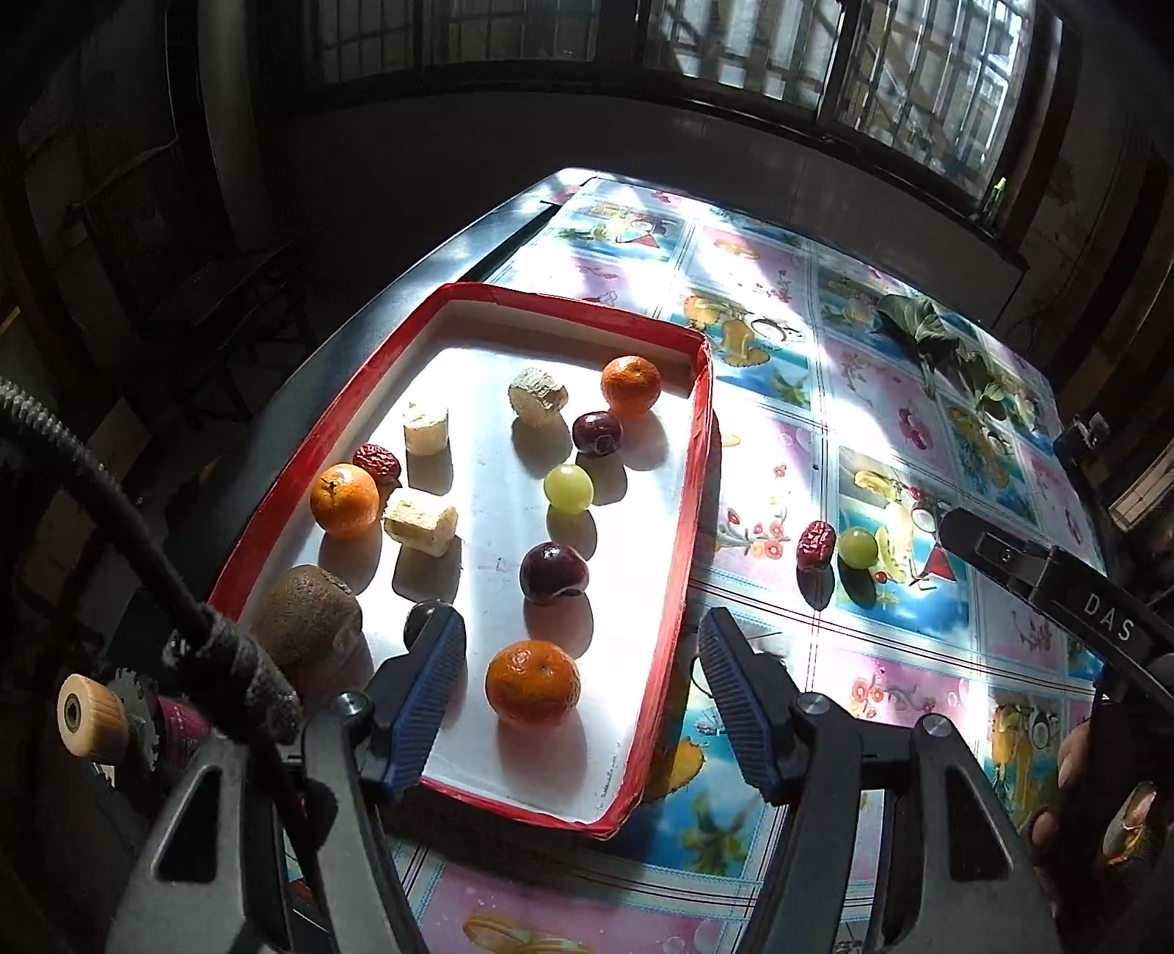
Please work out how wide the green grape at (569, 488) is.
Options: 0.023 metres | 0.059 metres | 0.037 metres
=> 0.023 metres
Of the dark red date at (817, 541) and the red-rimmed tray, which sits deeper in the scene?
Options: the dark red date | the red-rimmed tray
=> the red-rimmed tray
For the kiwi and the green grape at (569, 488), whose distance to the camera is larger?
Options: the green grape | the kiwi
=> the green grape
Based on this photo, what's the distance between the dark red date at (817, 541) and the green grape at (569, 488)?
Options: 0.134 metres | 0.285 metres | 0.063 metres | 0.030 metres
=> 0.134 metres
